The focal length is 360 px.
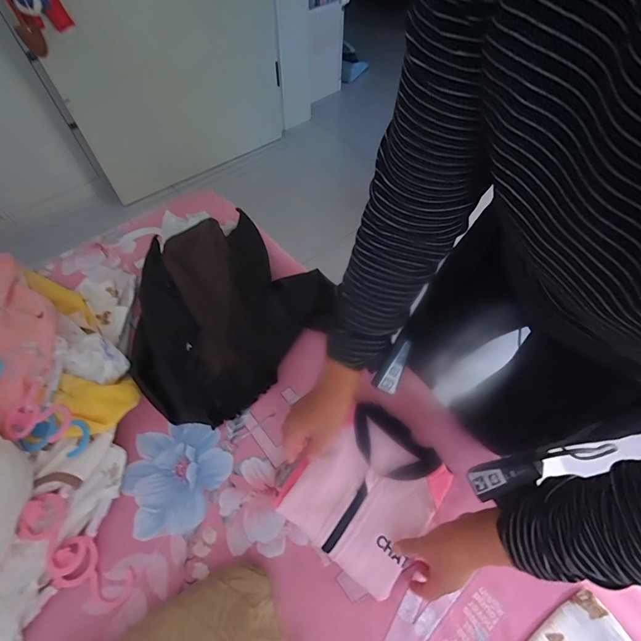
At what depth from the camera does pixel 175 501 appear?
0.512 m

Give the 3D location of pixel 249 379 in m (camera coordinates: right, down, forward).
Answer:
(-0.116, 0.098, 0.592)

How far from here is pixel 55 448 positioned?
0.505m

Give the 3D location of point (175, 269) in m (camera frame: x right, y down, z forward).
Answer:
(-0.246, -0.087, 0.611)

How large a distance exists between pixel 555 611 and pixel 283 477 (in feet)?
1.230

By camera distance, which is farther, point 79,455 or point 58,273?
point 58,273

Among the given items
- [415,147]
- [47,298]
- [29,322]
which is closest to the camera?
[415,147]

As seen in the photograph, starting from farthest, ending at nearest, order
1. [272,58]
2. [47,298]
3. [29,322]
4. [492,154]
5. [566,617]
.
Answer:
[272,58]
[47,298]
[29,322]
[566,617]
[492,154]

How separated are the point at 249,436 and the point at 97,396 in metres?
0.228

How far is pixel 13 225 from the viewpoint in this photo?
4.602 feet

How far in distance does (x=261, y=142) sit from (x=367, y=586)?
1.745 meters

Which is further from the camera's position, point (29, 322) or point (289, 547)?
point (29, 322)

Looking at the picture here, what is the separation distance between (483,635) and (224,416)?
43.8 centimetres

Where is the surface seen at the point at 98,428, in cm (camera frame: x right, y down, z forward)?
(-31.0, 15.0, 50.4)

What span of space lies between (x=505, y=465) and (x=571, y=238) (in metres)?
0.251

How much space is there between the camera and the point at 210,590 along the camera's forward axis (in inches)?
16.87

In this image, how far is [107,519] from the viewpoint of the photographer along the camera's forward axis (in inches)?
19.39

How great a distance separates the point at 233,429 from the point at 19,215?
56.58 inches

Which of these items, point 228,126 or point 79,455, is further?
point 228,126

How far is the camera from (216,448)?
54.7 cm

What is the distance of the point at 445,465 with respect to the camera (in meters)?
0.515

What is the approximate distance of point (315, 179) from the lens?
208.0 cm

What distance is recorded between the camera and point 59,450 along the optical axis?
1.654 ft
